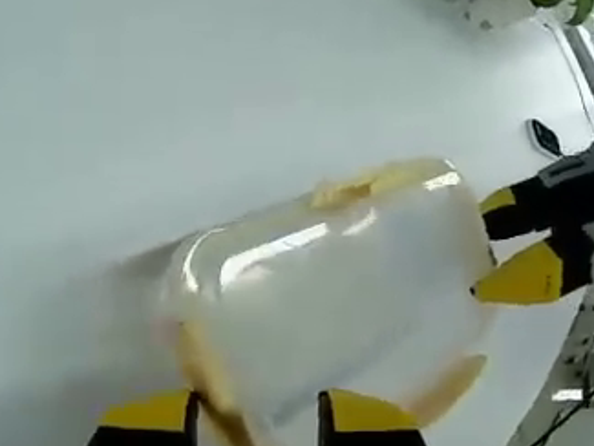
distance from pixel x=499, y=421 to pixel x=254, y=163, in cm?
Approximately 34.6 cm
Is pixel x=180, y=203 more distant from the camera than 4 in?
Yes
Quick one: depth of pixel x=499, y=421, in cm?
Approximately 31.7 cm
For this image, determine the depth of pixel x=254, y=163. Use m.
Approximately 0.223 m
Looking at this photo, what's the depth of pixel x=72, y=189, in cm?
Approximately 16.2 cm
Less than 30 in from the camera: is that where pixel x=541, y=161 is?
Yes
